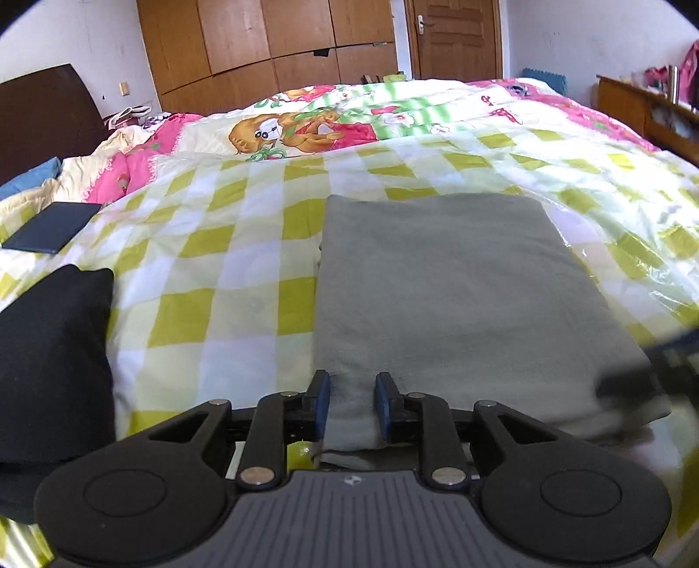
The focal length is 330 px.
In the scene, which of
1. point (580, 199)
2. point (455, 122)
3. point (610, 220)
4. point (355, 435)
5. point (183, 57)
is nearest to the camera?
point (355, 435)

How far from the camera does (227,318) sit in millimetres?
229

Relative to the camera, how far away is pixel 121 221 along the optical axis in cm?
40.7

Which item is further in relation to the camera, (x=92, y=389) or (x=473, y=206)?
(x=473, y=206)

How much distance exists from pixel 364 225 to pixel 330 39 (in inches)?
86.82

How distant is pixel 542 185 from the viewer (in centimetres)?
34.9

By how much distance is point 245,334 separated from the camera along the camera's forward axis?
0.713 ft

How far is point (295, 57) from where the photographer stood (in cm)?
169.9

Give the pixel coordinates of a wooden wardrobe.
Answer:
[271, 48]

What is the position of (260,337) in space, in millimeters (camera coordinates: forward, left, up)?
(214, 61, -26)

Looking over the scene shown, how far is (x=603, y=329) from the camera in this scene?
0.479 feet

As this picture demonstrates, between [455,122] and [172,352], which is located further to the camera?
[455,122]

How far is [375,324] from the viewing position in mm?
166

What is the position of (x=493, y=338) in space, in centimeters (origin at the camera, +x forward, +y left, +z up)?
(15.3, -7.3, -2.0)

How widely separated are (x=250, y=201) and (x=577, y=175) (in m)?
0.449

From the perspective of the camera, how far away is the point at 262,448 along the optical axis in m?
0.069

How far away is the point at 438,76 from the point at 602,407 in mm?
3105

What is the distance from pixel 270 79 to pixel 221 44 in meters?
0.456
